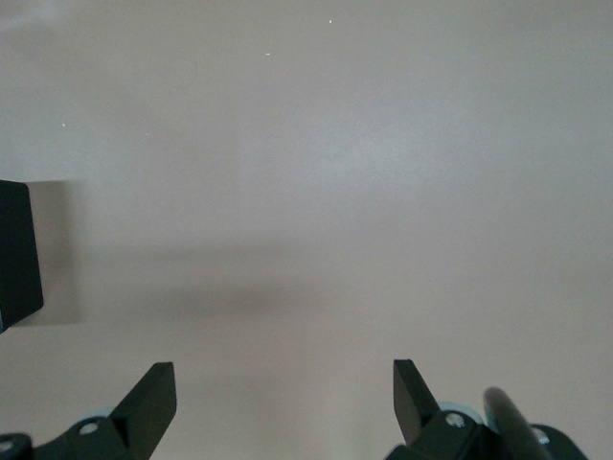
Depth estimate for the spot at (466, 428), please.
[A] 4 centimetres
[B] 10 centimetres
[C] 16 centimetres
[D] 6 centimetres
[B]
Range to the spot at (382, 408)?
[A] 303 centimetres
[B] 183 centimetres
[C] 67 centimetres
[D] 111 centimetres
[C]
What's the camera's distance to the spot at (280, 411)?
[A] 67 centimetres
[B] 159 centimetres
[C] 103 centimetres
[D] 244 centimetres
[A]
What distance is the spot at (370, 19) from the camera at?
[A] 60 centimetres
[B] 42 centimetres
[A]
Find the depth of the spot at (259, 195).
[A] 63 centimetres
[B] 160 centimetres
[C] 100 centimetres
[A]
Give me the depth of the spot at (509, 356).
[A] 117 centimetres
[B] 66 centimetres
[B]
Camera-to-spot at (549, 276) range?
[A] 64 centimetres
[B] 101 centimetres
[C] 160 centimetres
[A]
